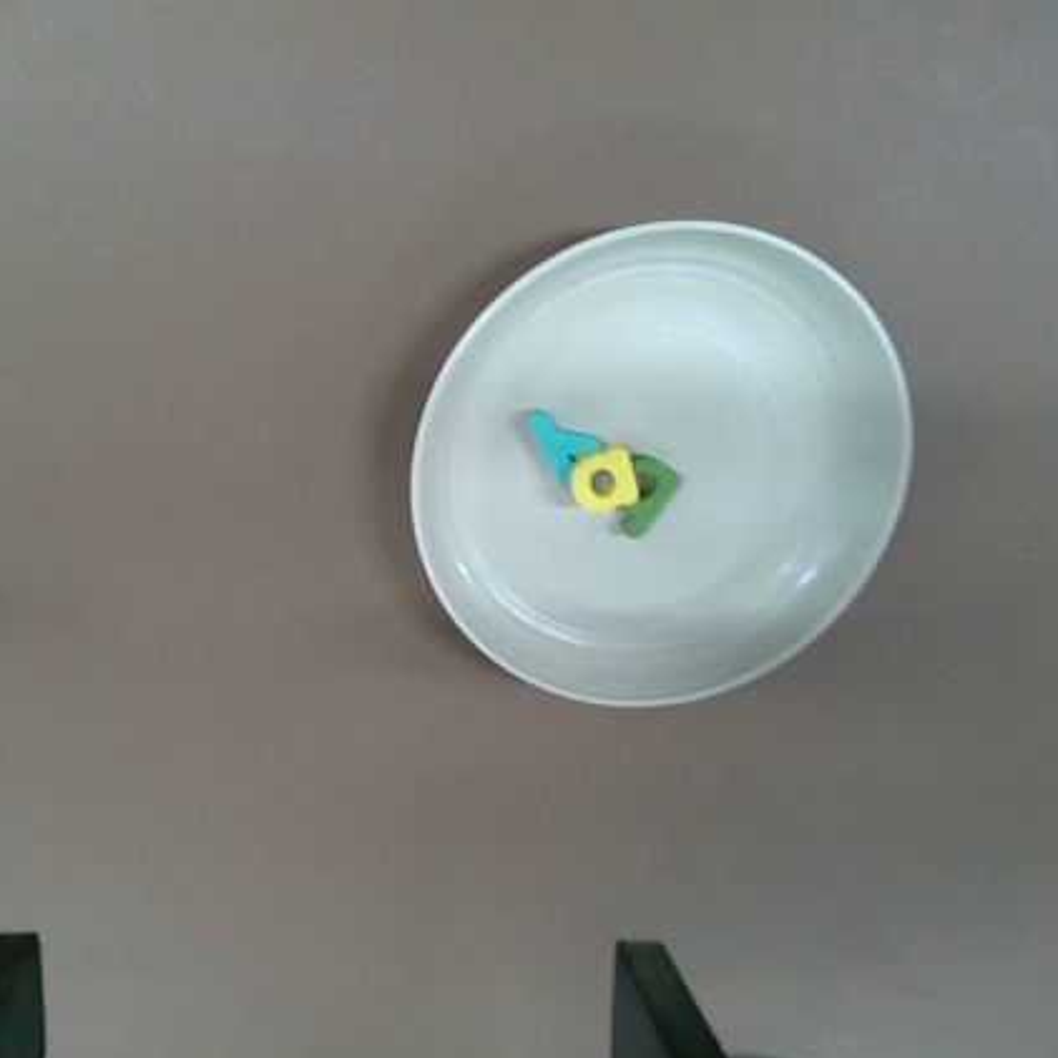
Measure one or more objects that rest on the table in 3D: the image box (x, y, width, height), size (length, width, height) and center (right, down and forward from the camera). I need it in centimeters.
- white plate: [412, 221, 500, 485]; [19.3, 19.2, 2.0]; [5.1, -2.0, 41.1] cm

